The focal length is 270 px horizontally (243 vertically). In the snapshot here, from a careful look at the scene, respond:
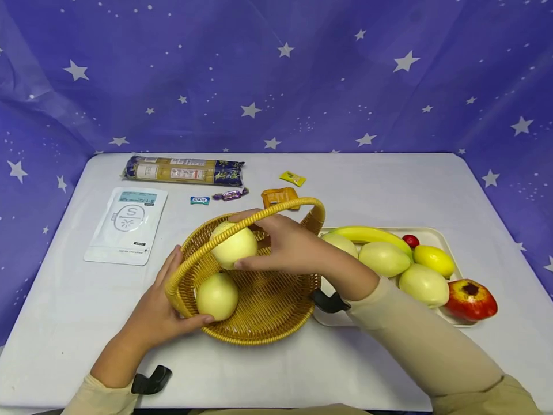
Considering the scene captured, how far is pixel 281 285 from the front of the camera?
1.721 ft

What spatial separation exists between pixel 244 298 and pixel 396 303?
0.263 m

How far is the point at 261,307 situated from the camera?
0.493 meters

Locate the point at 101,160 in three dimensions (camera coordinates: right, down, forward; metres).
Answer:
(-0.453, -0.136, 0.652)

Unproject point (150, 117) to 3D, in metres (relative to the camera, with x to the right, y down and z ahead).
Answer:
(-0.291, -0.232, 0.598)

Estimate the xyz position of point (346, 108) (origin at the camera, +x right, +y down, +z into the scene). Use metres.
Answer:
(0.157, -0.253, 0.646)

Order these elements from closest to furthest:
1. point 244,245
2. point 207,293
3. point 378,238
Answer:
point 244,245, point 207,293, point 378,238

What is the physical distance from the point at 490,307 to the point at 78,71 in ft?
2.817

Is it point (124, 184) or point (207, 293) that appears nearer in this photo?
point (207, 293)

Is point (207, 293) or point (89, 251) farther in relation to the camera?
point (89, 251)

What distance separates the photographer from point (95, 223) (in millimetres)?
553

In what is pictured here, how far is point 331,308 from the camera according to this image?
1.347 ft

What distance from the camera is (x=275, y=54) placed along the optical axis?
501 mm

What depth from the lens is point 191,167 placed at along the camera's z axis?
64.1cm

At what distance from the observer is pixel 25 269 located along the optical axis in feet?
1.527

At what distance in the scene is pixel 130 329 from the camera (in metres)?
0.378

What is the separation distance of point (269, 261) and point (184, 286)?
0.676 feet

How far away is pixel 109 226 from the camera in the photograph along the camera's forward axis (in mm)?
550

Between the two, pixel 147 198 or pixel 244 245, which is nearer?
pixel 244 245

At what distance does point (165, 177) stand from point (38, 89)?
0.982 ft

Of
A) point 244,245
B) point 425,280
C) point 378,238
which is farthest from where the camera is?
point 378,238

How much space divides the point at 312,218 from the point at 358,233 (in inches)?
7.53

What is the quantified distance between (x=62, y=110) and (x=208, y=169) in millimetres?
336
